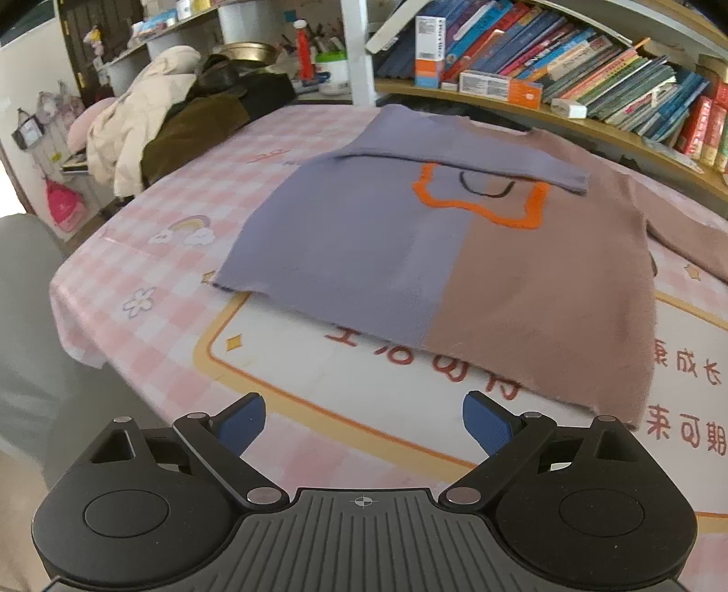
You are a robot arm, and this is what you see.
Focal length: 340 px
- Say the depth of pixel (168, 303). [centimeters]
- Somewhere near 26.0 cm.
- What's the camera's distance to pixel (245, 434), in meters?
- That's 0.110 m.
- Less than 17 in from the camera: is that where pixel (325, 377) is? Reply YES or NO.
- YES.
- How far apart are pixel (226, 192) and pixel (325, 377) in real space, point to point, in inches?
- Roughly 11.6 in.
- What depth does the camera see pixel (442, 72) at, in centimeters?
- About 49.4 cm from the camera.
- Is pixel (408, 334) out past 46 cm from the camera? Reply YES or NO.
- NO.
